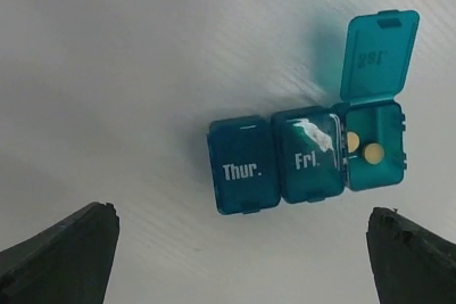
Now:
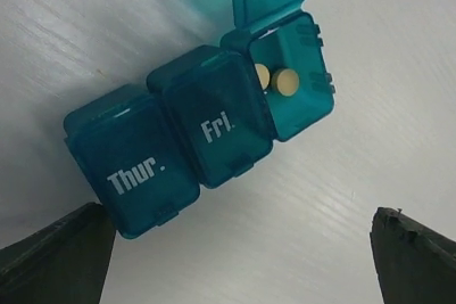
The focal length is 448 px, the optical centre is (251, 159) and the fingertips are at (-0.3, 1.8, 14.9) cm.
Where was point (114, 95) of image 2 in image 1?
[246, 117]
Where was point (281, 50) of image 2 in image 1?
[377, 129]
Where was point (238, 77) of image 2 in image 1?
[331, 131]
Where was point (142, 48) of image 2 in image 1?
[277, 97]
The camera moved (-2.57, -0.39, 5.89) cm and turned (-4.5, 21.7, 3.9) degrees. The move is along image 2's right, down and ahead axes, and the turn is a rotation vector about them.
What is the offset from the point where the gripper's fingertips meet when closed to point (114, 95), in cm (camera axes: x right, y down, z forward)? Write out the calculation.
Same point in image 1: (246, 117)
Lens distortion: too large to triangulate
Depth by eye ≈ 13.5 cm
Right of the camera = (x - centre x) * depth / focal length = (114 - 251) * 13.5 / 448 = -4.1 cm
Down from the camera = (y - centre y) * depth / focal length = (95 - 159) * 13.5 / 448 = -1.9 cm
From the fingertips = (right, down, depth) - fingertips = (-4.1, -1.9, 13.5) - (-0.3, 1.8, 14.9) = (-3.8, -3.7, -1.4) cm
If I closed now, would that point be between the fingertips? no
